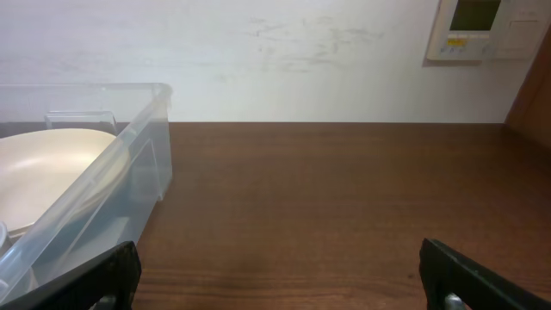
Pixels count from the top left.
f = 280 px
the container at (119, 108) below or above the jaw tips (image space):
Above.
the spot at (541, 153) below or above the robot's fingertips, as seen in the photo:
Above.
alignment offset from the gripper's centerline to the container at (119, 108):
21.7cm left and 3.2cm down.
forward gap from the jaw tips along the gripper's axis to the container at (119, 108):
30.6cm.
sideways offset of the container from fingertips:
21.7cm left.
